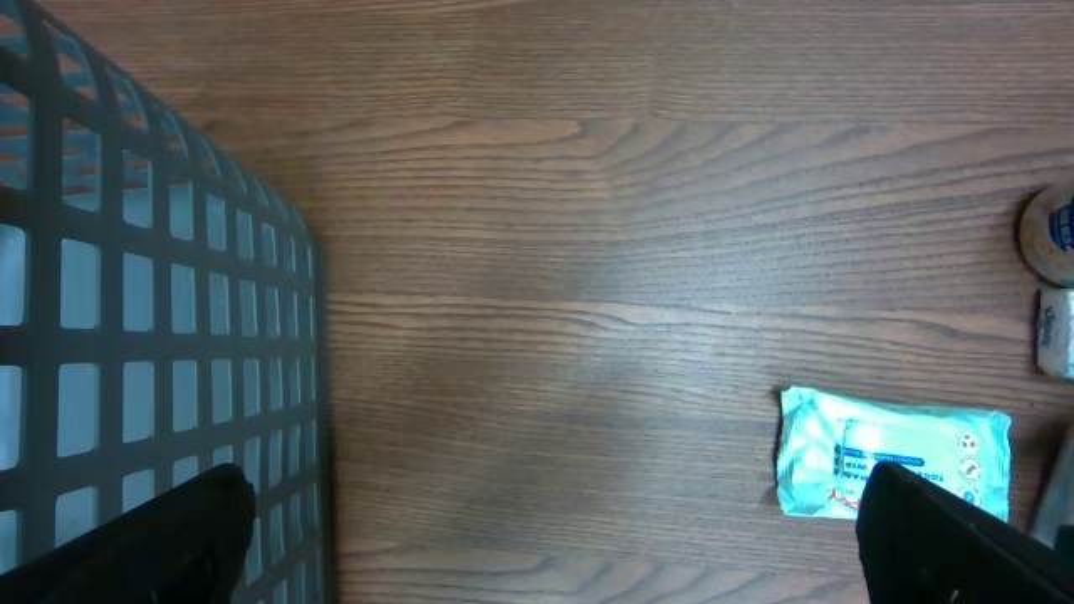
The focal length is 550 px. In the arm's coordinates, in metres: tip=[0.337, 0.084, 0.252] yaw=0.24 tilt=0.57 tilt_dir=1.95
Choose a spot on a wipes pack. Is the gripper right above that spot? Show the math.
Wipes pack: at (848, 433)
Going straight down, the gripper lands at: (573, 399)
Offset right in the image ≈ 0.159 m
Offset up in the image ≈ -0.016 m
Image right, in the arm's axes = (cos(yaw), sin(yaw)) = (cos(0.24), sin(0.24)) = (0.971, 0.238)
Image up, in the arm's axes = (-sin(yaw), cos(yaw)) = (-0.238, 0.971)
Move = offset right × image right + offset up × image up = 0.159 × (0.971, 0.238) + (-0.016) × (-0.238, 0.971) = (0.158, 0.022) m
New position = tip + move = (0.337, 0.084) + (0.158, 0.022) = (0.495, 0.106) m
Length of the move = √(0.158² + 0.022²) = 0.160 m
Lined up (within 0.02 m)? 0.160 ≥ 0.02, so no
